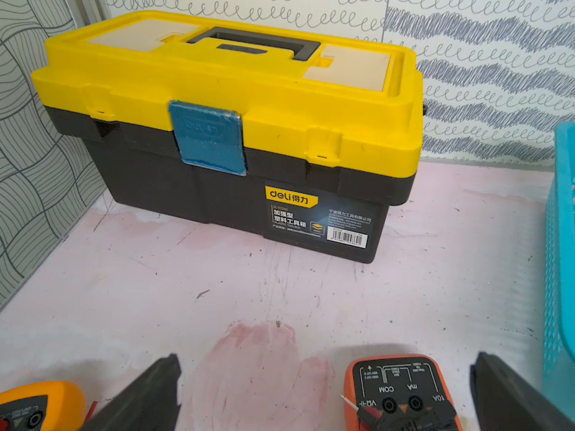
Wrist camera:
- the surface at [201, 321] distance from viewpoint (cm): 30.8
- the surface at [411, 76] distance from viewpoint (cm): 25.3
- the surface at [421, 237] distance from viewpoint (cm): 36.5
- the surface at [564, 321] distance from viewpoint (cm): 17.2
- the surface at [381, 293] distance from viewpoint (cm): 31.6
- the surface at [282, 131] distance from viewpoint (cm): 24.6
